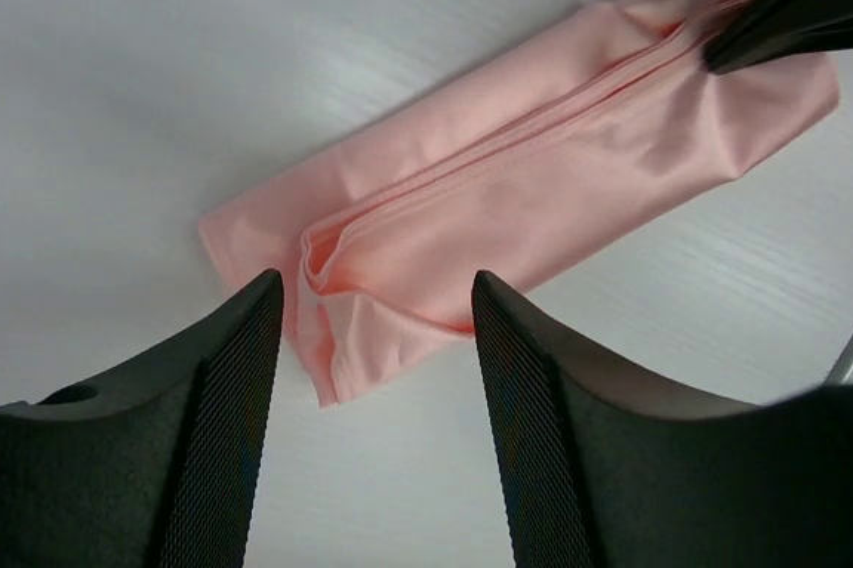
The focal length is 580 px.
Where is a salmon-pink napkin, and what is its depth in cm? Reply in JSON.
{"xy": [600, 124], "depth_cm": 24.7}
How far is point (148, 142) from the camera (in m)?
0.22
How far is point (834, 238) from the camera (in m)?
0.28
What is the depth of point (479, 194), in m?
0.25
